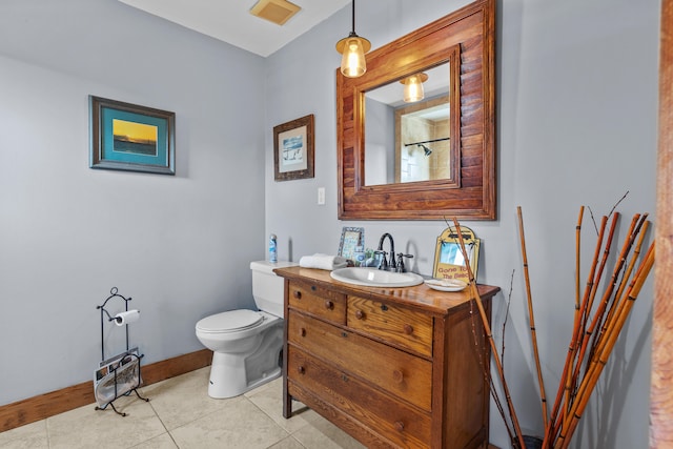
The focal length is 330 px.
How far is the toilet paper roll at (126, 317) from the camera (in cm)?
196.7
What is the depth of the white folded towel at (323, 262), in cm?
184.2
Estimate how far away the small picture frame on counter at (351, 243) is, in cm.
206.8
